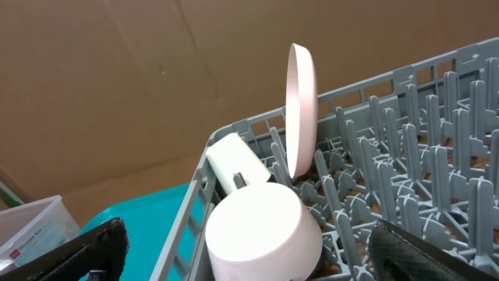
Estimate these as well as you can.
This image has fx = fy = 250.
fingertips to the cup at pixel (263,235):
right 1.4 cm, down 9.3 cm, forward 9.1 cm
